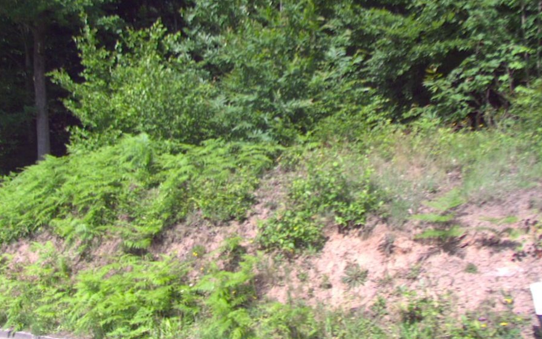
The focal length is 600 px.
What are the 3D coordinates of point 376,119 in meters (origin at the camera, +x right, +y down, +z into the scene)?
(1.87, -0.86, 11.43)

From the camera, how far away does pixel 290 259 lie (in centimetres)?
774

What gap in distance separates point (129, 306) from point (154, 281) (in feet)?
1.68

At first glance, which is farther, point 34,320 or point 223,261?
point 34,320

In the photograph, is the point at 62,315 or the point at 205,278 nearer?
the point at 205,278

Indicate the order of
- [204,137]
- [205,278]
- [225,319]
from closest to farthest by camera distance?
[225,319] → [205,278] → [204,137]

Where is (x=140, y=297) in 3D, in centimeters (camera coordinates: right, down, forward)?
(-191, 181, 852)

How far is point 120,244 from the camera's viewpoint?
9.84m

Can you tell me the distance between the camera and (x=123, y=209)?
986cm

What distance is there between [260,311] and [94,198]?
4833mm

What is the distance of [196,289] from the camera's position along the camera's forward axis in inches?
312

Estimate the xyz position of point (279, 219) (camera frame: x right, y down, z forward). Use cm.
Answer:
(11, 67, 830)

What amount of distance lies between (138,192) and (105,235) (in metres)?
1.37

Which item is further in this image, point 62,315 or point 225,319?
point 62,315

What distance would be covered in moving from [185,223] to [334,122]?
135 inches

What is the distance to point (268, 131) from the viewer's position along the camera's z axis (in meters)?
12.1

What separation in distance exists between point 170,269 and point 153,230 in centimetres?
129

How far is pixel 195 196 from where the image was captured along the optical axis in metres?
9.66

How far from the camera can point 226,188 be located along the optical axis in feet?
30.5

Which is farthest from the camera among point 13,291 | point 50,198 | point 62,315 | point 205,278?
point 50,198

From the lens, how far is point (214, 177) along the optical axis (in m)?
9.61

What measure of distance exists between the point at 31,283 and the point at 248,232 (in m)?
4.50

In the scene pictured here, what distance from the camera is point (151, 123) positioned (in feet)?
43.5
